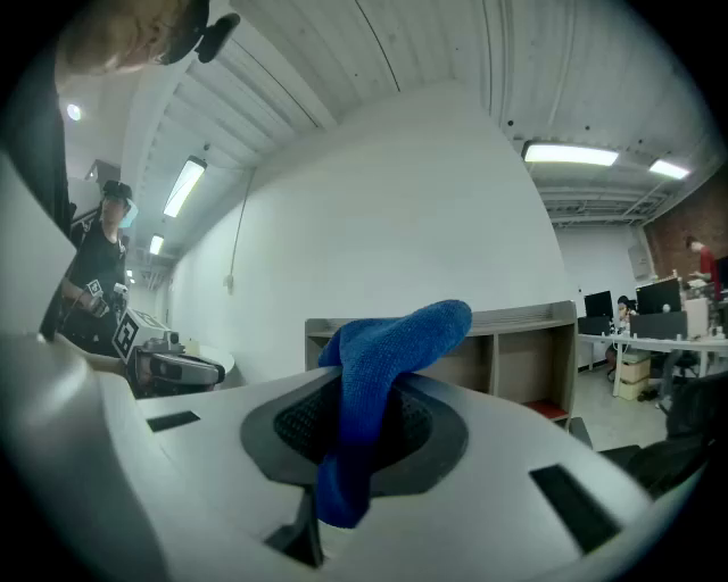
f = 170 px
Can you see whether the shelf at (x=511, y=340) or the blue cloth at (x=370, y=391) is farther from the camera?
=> the shelf
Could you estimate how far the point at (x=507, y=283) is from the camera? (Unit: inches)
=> roughly 18.9 inches
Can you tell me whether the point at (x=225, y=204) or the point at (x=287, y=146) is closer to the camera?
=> the point at (x=287, y=146)
